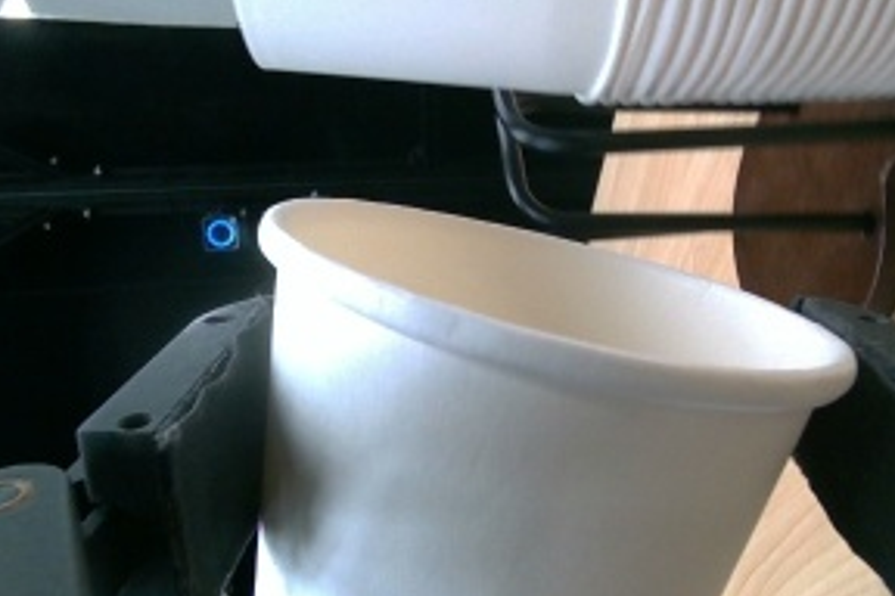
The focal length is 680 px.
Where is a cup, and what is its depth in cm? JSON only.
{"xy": [545, 398], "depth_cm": 5.5}
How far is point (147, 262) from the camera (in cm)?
146.7
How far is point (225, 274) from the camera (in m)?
1.482
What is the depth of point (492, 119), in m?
1.469
